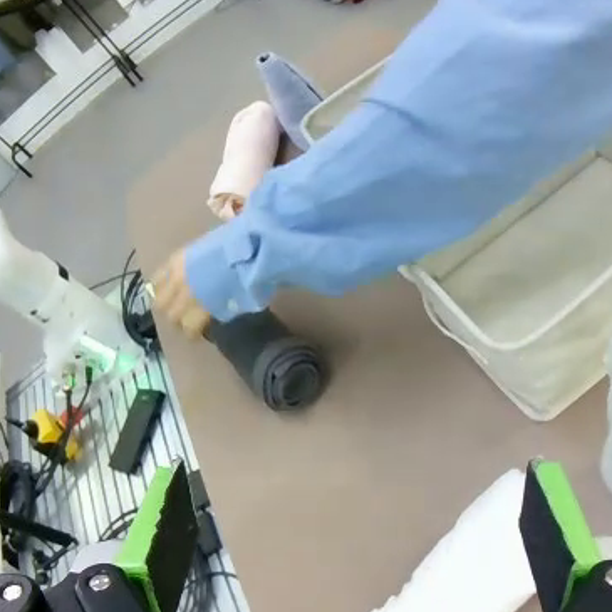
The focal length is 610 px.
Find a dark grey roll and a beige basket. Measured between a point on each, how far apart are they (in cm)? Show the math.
Dark grey roll: at (285, 373), depth ~ 63.2 cm
Beige basket: at (591, 227), depth ~ 62.7 cm
Offset in the image plane ~ 36.6 cm
Depth offset = 63.2 - 62.7 = 0.5 cm
Distance = sqrt(offset in the image plane**2 + depth offset**2) = sqrt(36.6**2 + 0.5**2) = 36.6 cm
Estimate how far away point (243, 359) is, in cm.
66.6
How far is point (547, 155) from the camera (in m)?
0.418
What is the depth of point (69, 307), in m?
1.018
